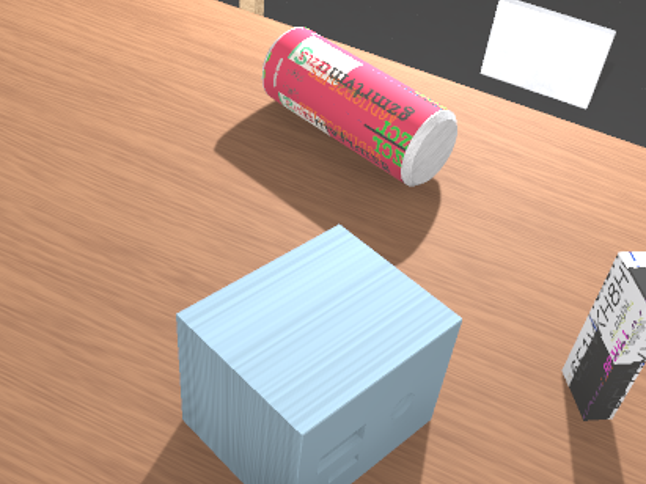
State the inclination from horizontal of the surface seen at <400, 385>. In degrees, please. Roughly 88 deg
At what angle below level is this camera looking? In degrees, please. Roughly 42 deg
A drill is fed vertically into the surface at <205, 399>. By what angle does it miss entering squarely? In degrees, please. Roughly 90 deg
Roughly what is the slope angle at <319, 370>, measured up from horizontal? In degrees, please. Roughly 0 deg
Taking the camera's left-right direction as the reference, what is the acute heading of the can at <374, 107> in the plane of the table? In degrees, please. Roughly 44 deg
